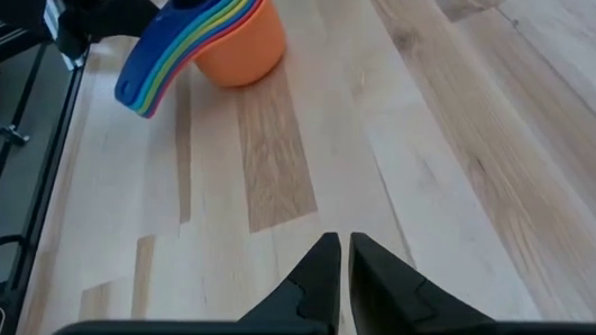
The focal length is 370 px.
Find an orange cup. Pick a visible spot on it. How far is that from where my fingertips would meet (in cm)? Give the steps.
Where the fingertips would meet: at (346, 250), depth ≈ 10.9 cm
Orange cup: at (239, 60), depth ≈ 28.4 cm
Ahead = object depth − fingertip depth = 28.4 − 10.9 = 17.5 cm
Right of the fingertips ≈ -6.7 cm
Down from the fingertips ≈ -11.8 cm
Straight-line distance = √(ahead² + right² + down²) = √(17.5² + (-6.7)² + (-11.8)²) = 22.1 cm
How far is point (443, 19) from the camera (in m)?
0.275
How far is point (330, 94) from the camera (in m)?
0.272
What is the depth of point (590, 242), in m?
0.169
